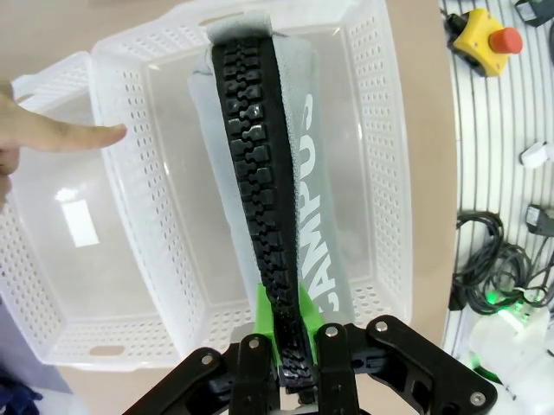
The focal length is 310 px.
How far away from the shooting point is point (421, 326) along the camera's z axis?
36.0 centimetres

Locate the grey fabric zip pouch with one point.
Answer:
[303,173]

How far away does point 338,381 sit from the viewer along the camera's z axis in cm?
8.1

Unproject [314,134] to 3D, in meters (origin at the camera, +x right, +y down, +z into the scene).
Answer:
(0.016, -0.035, 0.137)

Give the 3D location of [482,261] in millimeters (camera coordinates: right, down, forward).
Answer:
(357, 86, 466)

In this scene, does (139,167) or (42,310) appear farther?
(42,310)

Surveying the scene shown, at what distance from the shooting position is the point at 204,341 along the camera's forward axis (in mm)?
288

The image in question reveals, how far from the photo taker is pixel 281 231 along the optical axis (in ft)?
0.379

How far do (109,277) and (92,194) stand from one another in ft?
0.322

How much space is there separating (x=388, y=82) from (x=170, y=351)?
0.307 m

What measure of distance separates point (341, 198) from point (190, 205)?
0.479ft

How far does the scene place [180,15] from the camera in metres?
0.177

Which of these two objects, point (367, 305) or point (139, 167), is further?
point (367, 305)

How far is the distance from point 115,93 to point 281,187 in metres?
0.178

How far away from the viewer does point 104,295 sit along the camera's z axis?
326mm

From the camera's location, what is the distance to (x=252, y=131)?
10.9 cm

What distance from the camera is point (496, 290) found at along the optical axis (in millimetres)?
473

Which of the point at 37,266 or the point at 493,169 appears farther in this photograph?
the point at 493,169
